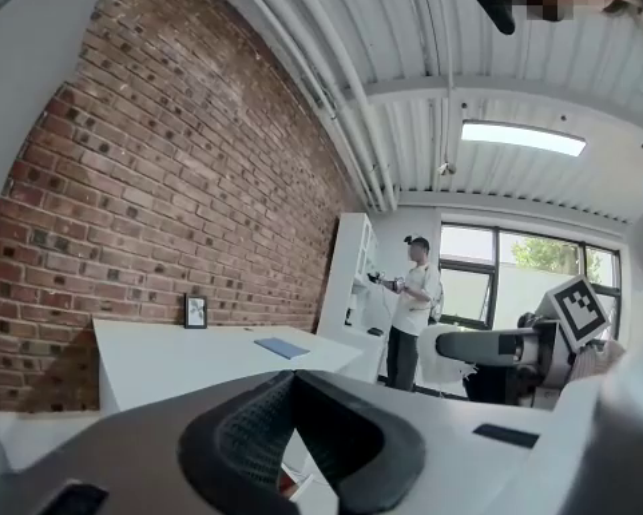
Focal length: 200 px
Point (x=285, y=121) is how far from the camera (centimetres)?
about 127.4 centimetres
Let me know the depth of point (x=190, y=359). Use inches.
about 18.7 inches
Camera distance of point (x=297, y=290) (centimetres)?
about 161.7 centimetres
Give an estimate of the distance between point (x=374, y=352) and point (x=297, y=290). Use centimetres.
about 87.6 centimetres
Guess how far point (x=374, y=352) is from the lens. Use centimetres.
about 166.5 centimetres
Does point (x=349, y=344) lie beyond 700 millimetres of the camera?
yes
